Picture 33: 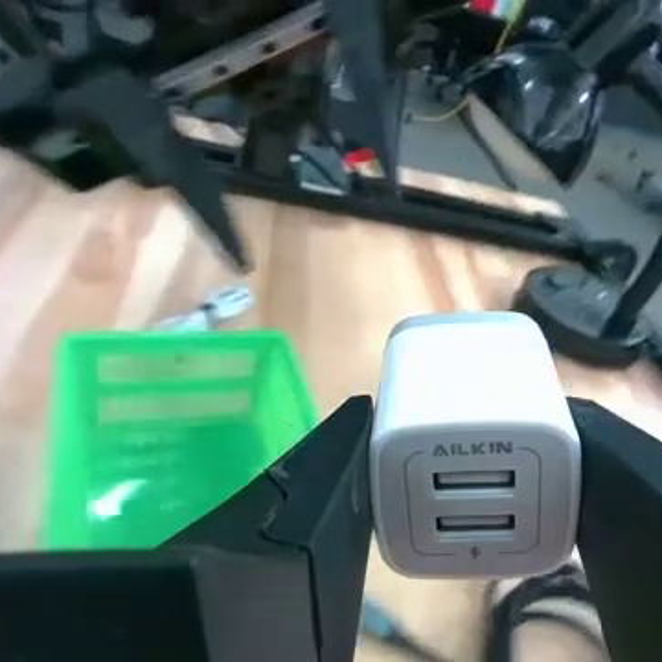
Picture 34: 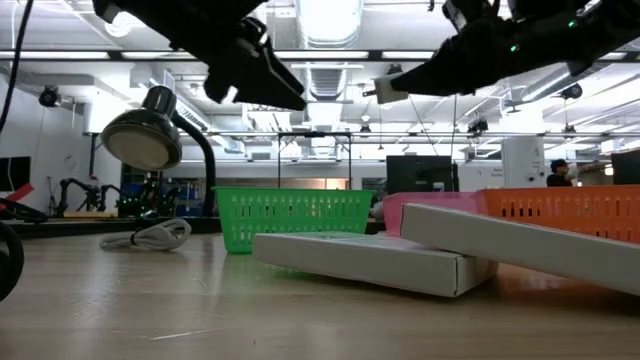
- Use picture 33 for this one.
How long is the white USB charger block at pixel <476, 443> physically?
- roughly 1.8 in
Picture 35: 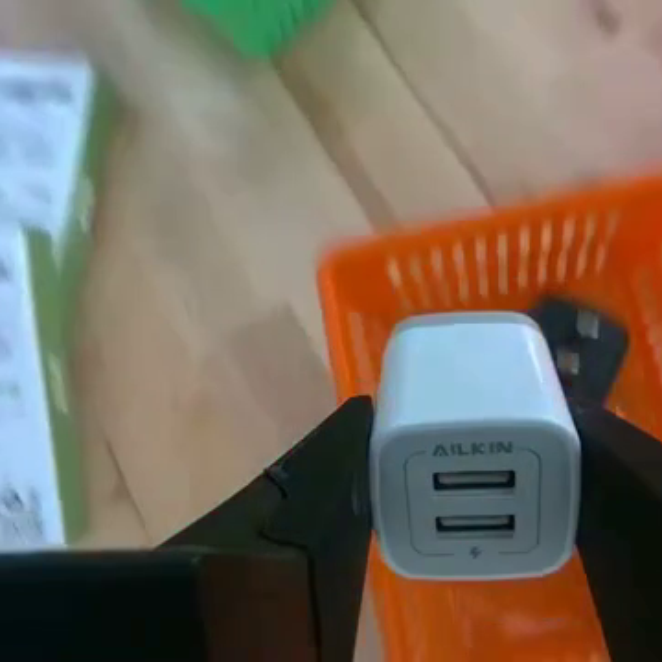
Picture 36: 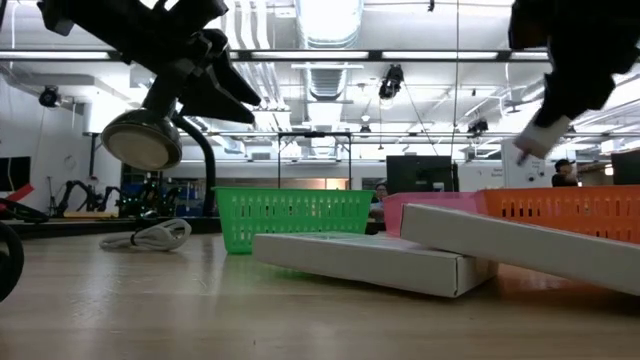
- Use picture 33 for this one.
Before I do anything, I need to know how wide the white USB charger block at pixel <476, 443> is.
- roughly 1.2 in
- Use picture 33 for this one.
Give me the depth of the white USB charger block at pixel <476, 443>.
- roughly 3.4 in
